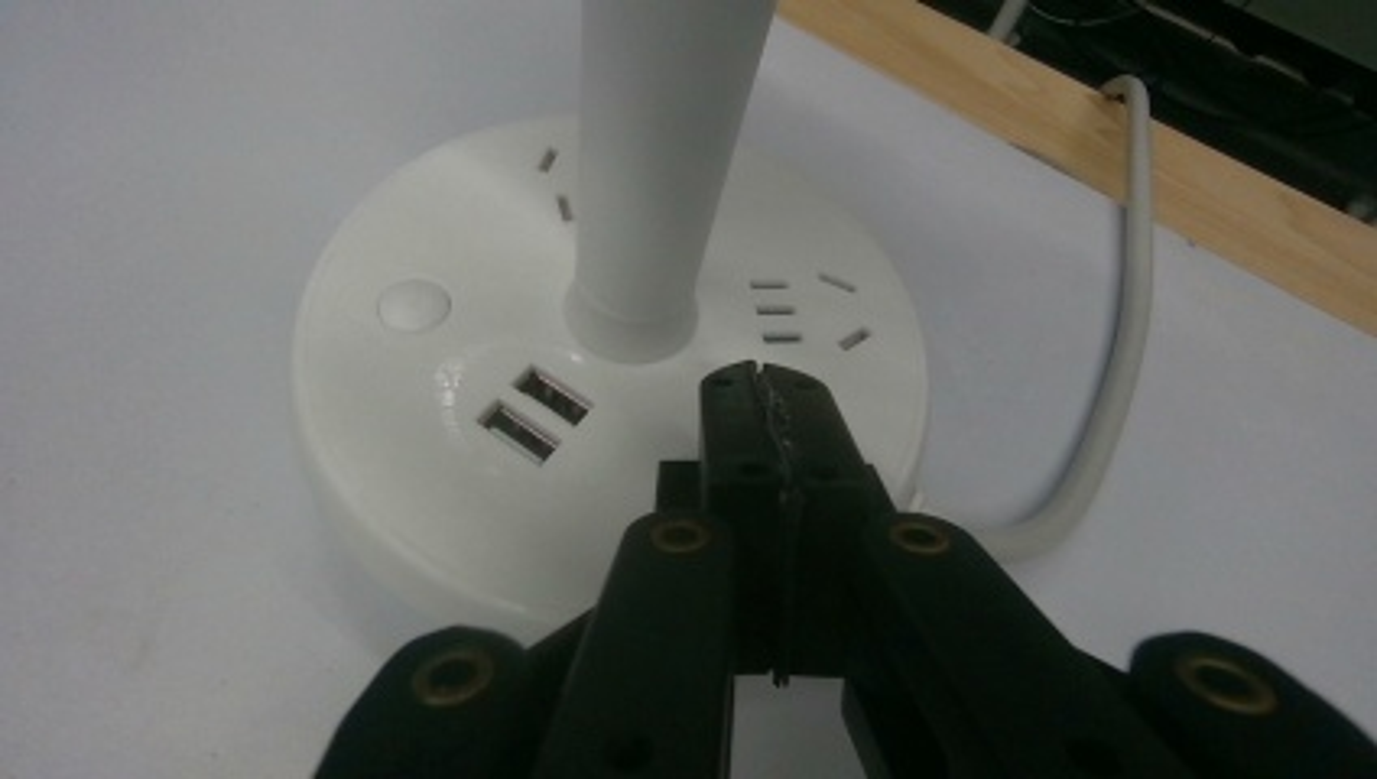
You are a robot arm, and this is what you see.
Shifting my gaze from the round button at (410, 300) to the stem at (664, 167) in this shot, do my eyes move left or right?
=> right
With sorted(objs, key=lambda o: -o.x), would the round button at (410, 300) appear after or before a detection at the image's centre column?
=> after
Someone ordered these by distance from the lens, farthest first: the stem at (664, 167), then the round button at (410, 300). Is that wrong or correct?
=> wrong
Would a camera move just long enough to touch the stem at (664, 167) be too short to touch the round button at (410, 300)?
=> yes
